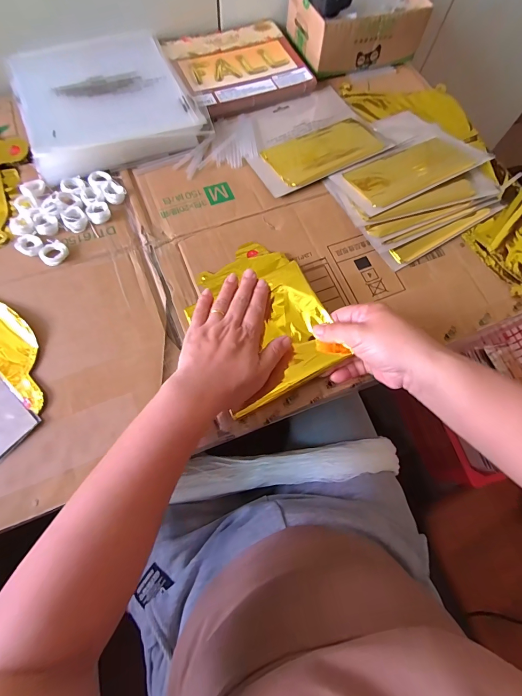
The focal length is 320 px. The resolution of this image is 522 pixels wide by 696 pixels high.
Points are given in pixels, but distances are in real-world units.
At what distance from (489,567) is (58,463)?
76.4 centimetres

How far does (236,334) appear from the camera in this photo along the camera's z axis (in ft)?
1.064

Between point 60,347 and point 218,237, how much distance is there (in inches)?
8.68

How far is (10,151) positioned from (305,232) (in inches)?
16.20

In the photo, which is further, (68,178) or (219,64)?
(219,64)

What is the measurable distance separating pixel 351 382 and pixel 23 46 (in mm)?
707

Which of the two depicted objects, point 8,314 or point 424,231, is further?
point 424,231

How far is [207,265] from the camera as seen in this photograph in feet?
1.286

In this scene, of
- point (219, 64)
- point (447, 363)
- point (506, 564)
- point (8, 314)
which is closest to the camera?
point (447, 363)

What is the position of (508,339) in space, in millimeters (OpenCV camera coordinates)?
(627, -23, 822)

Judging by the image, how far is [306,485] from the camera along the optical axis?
49.7cm

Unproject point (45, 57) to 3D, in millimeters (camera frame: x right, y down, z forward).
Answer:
(-330, -445, 494)

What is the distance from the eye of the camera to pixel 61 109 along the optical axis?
436 mm

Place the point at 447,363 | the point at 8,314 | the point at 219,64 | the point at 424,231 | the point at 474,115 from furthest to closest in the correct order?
the point at 474,115 > the point at 219,64 > the point at 424,231 > the point at 8,314 > the point at 447,363

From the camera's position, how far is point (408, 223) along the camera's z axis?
0.404m

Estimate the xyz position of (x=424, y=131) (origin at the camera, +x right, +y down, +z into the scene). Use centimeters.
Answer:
(23.5, -31.2, 46.4)

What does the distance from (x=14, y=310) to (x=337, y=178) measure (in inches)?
16.71

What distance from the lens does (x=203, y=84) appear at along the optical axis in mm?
478

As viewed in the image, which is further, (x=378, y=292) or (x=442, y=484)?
(x=442, y=484)

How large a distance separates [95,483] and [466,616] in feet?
2.410

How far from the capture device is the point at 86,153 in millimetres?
420

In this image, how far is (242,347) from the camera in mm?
318

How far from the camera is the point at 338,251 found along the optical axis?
1.351 feet
